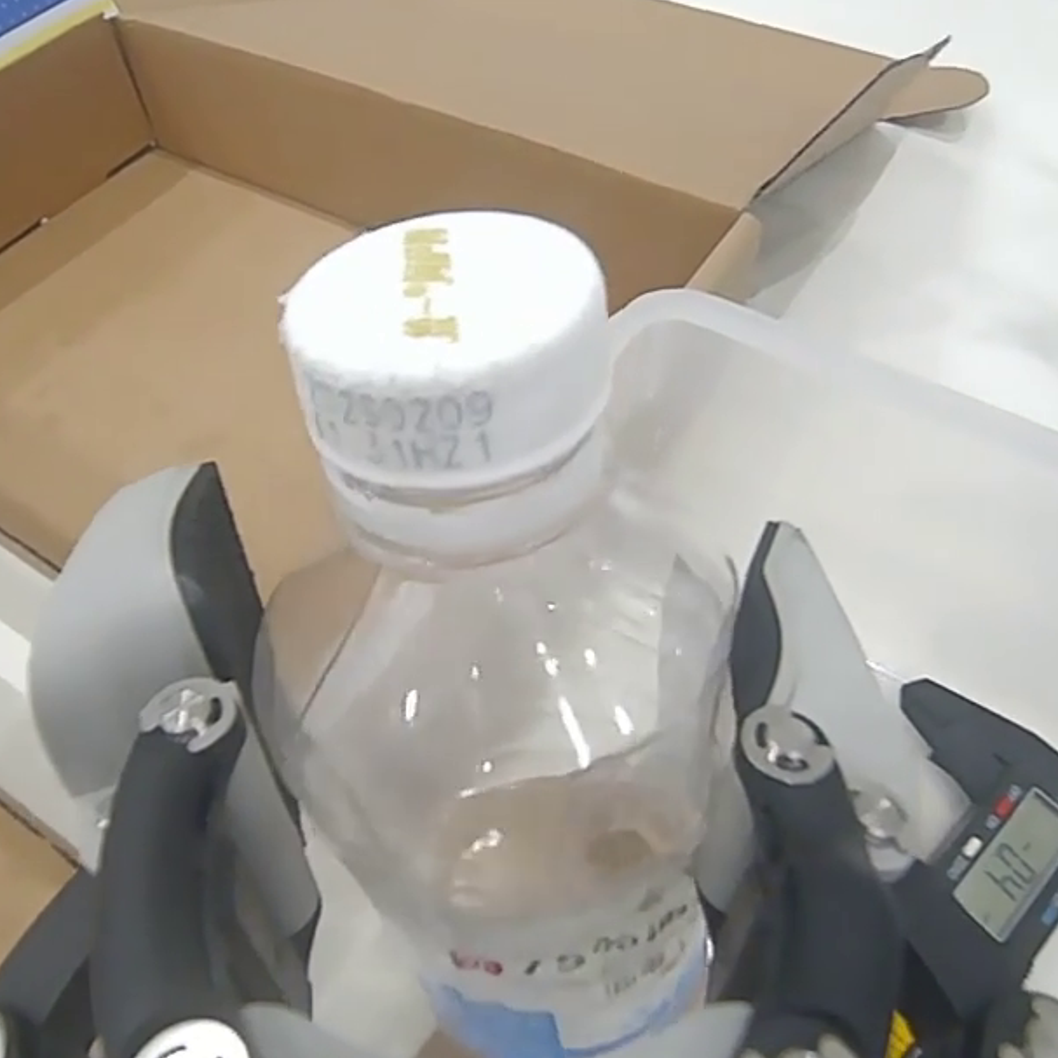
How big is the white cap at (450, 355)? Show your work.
True size ≈ 3.4 cm
Opposite edges: (300, 397), (606, 312)
Size in the image = √((606 - 300)² + (397 - 312)²) = 318 px
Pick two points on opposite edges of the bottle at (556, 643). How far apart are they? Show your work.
True size ≈ 6.2 cm
Opposite edges: (263, 627), (726, 653)
Size in the image = √((726 - 263)² + (653 - 627)²) = 464 px
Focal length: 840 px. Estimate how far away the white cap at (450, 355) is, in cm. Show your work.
Depth = focal length · true size / size in the image = 840 · 3.4 / 318 = 9.0 cm
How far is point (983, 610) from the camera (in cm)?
21.2
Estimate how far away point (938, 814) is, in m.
0.219
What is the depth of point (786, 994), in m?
0.069
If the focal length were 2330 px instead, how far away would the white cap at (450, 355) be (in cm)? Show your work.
Depth = focal length · true size / size in the image = 2330 · 3.4 / 318 = 24.9 cm
